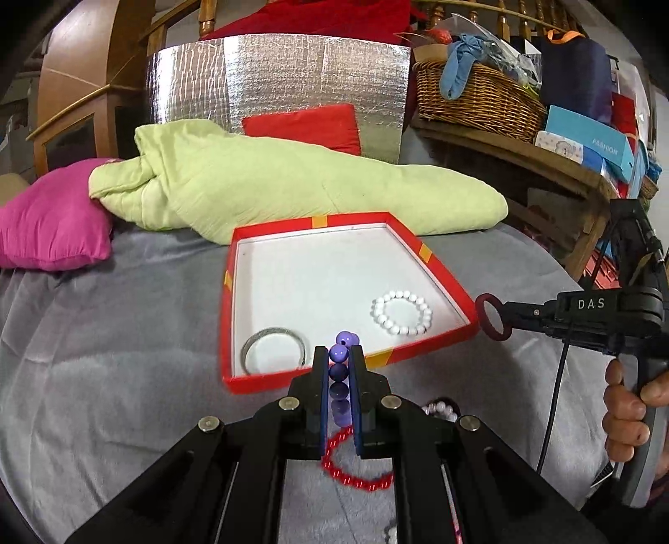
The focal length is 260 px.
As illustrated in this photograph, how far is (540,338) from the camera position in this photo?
10.13 inches

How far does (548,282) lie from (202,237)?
0.653 m

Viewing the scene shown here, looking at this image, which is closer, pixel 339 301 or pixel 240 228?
pixel 339 301

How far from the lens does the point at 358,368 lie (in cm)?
9.6

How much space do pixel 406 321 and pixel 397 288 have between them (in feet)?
0.183

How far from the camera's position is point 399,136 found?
0.899m

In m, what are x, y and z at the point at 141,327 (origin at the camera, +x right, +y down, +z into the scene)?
(-0.236, 0.050, 0.248)

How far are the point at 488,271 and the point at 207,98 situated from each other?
1008mm

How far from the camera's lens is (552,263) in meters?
0.443

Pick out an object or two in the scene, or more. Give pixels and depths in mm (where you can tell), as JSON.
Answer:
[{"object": "magenta pillow", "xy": [50, 218]}, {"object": "pink bead bracelet", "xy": [439, 408]}, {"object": "light green blanket", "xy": [271, 188], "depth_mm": 372}, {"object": "red bead bracelet", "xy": [355, 464]}, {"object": "silver bangle", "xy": [274, 350]}, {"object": "purple bead bracelet", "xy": [339, 368]}]

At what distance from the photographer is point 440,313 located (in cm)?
28.4

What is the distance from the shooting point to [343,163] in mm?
413

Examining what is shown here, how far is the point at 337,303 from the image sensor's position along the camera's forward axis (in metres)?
0.295

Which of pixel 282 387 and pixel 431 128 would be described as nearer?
pixel 282 387

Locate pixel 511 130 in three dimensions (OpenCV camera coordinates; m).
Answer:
(0.544, -0.480, 0.536)

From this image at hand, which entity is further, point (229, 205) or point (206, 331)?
point (229, 205)

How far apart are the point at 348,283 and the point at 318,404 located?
9.88 inches

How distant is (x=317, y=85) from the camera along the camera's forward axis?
73.5 centimetres
